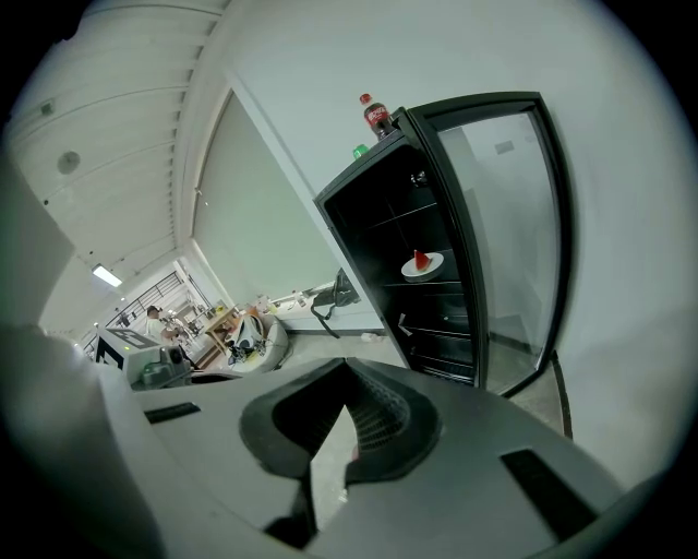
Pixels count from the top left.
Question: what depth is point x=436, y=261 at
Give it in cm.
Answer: 53.9 cm

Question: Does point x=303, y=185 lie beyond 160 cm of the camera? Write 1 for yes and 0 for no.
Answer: 0

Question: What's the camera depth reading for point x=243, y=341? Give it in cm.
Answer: 186.2 cm

